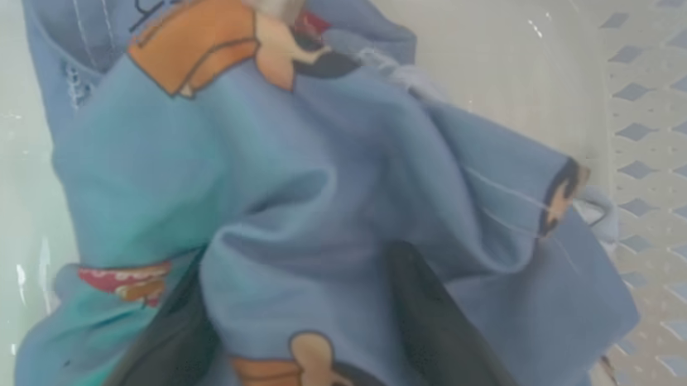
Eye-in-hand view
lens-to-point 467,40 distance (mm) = 118
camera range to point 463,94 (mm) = 124
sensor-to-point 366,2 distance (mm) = 103
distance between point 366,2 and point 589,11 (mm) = 63
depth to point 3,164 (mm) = 99
